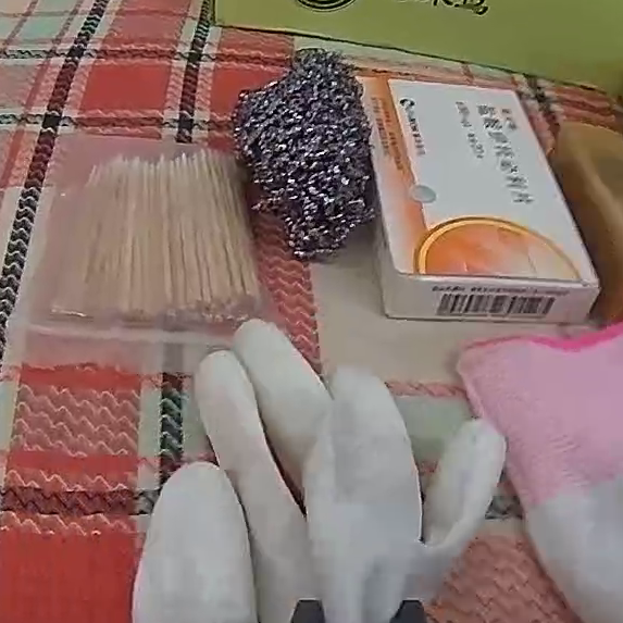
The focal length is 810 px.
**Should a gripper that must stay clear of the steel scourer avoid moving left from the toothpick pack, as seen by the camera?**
No.

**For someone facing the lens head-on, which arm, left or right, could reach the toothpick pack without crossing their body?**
Right.

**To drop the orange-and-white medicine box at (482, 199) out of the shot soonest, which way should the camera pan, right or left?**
Left.

